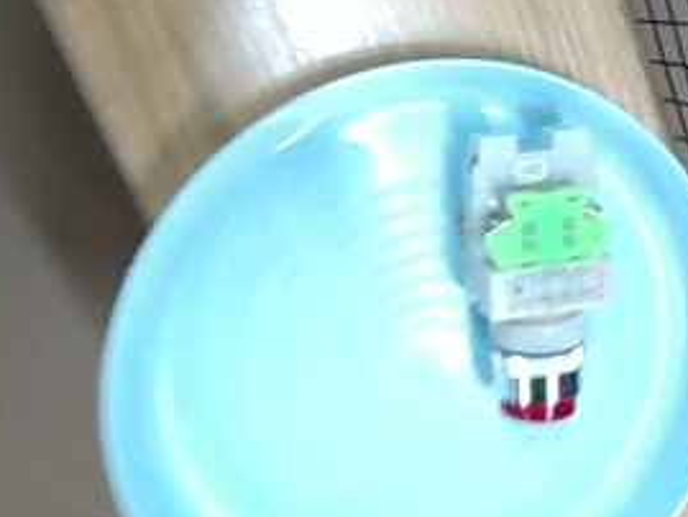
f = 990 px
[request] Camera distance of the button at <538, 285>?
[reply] About 26.4 centimeters from the camera.
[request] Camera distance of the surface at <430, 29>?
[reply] About 27.5 centimeters from the camera.
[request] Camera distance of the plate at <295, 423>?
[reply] About 29.7 centimeters from the camera.
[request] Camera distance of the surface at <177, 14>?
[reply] About 26.4 centimeters from the camera.
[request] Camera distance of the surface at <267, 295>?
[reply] About 28.5 centimeters from the camera.
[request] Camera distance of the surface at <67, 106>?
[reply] About 42.1 centimeters from the camera.
